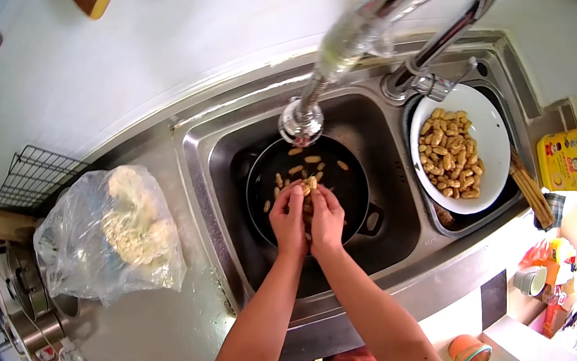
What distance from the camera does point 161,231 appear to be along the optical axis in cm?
35.8

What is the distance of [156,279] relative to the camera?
1.018ft

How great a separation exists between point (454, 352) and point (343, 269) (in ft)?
4.594

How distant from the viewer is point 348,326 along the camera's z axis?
41.0 centimetres

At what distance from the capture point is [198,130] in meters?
0.415

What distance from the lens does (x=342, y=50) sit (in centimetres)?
12.6

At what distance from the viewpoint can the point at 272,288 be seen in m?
0.357

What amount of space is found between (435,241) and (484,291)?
127.3 cm

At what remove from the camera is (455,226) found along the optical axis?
43.3cm

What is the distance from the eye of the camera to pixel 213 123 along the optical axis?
0.417 metres

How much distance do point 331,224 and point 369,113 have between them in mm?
234

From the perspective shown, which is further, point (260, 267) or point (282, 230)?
point (260, 267)

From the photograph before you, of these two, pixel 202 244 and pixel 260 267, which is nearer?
pixel 202 244

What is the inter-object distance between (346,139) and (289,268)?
348 mm

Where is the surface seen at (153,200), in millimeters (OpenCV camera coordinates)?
(-220, 34, 348)

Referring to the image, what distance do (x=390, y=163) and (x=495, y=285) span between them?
1.459 m

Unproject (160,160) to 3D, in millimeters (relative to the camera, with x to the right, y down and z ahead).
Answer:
(-251, -36, 427)

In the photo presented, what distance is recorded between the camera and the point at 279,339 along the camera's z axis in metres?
0.319

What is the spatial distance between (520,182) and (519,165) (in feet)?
0.134

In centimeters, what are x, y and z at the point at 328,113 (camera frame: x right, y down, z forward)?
(9.2, -15.5, 54.6)
